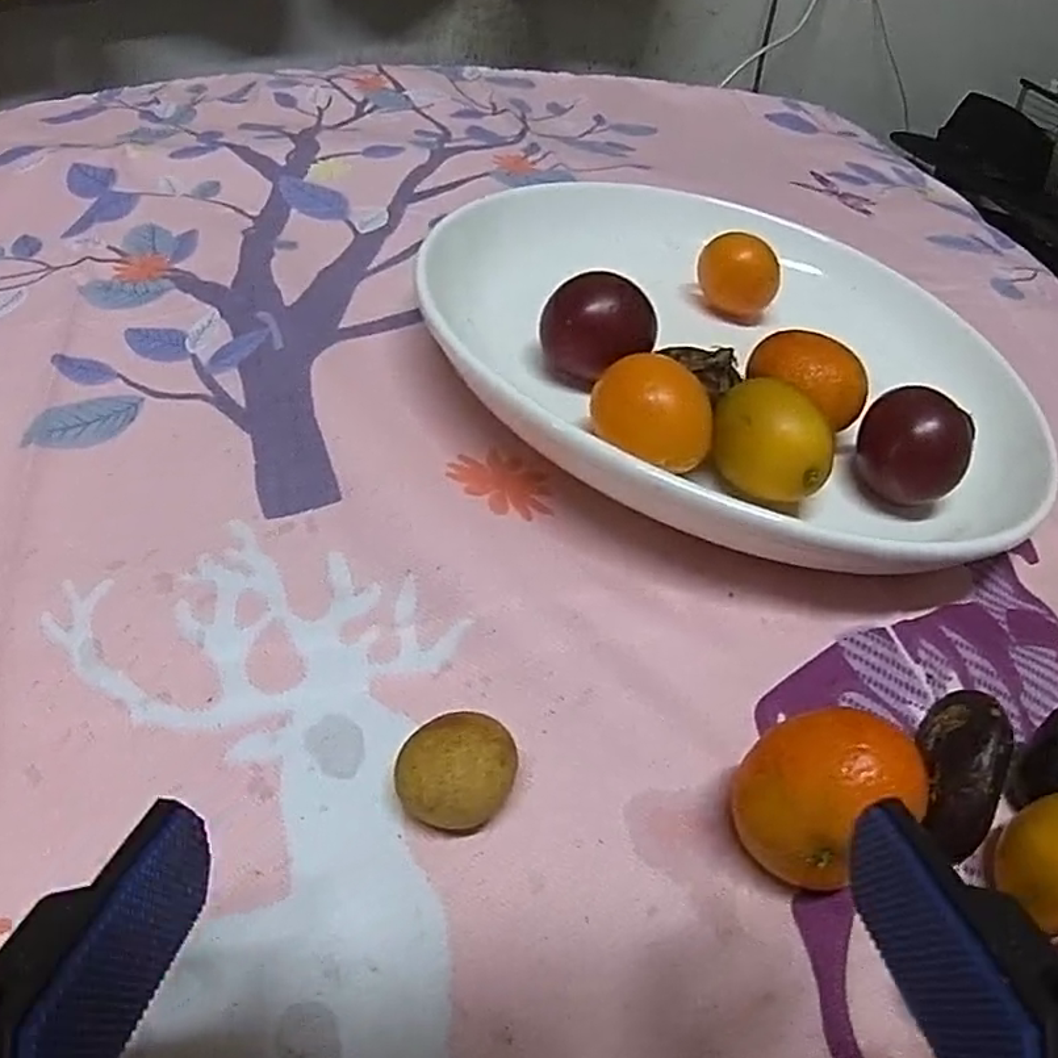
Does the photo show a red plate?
No.
Tell me the distance between the camera and the white oval plate at (498, 247).
0.318 meters.
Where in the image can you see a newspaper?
There isn't a newspaper in this view.
Give a pixel on a tan longan, and its distance along the optical axis in metres.
(455, 770), 0.159 meters
